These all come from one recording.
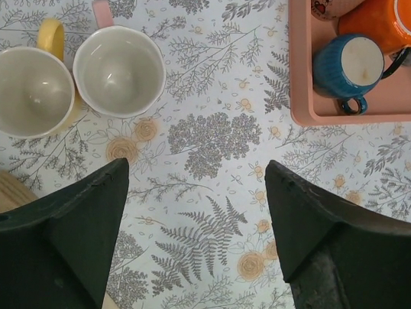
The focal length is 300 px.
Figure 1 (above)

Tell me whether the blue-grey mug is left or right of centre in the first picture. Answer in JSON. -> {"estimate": "right"}
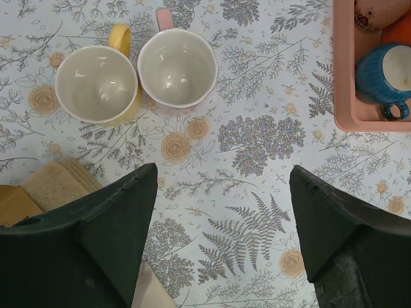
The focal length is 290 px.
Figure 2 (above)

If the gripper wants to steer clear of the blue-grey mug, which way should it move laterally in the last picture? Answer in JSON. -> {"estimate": "left"}
